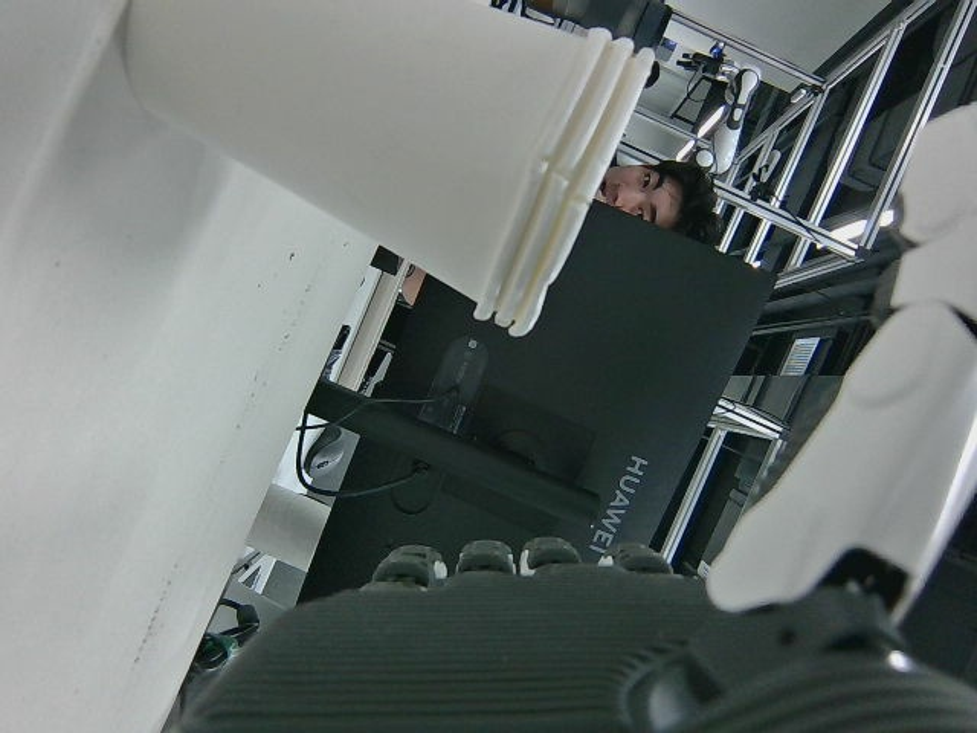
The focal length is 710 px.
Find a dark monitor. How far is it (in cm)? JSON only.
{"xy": [602, 397], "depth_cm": 70.3}
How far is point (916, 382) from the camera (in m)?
0.088
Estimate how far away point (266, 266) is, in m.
0.330
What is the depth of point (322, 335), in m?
0.489
